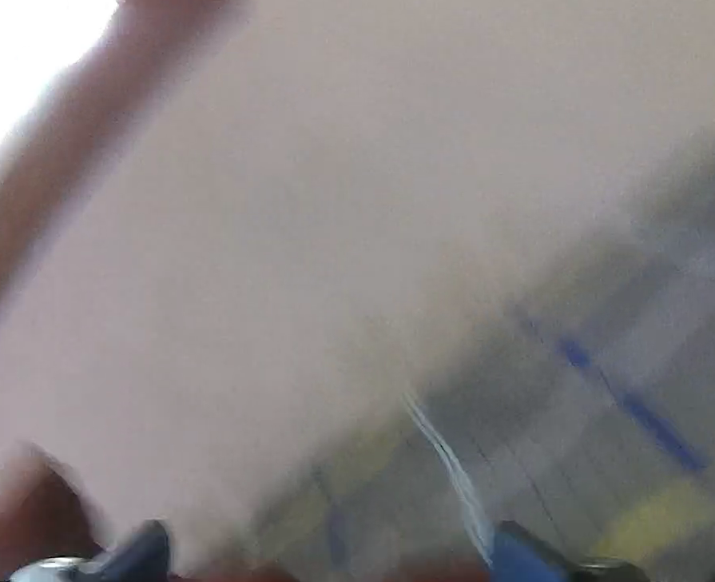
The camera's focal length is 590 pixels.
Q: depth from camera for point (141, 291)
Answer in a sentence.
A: From where the picture was taken, point (141, 291) is about 0.468 meters away.
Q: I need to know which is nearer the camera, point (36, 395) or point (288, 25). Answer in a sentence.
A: In the depth comparison of point (36, 395) and point (288, 25), the closer one is point (288, 25).
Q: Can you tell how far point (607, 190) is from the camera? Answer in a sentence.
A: Point (607, 190) lies at roughly 0.431 meters from the camera.
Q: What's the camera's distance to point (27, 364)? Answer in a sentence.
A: Along the camera's viewing axis, point (27, 364) is 0.491 meters out.
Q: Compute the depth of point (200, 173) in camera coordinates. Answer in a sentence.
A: Relative to the camera, point (200, 173) sits at a depth of 0.436 meters.
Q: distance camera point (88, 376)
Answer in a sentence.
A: The image puts point (88, 376) at a depth of 0.494 meters.
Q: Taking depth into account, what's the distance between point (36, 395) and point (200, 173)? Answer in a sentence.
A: Point (36, 395) and point (200, 173) sit about 0.267 meters from each other.
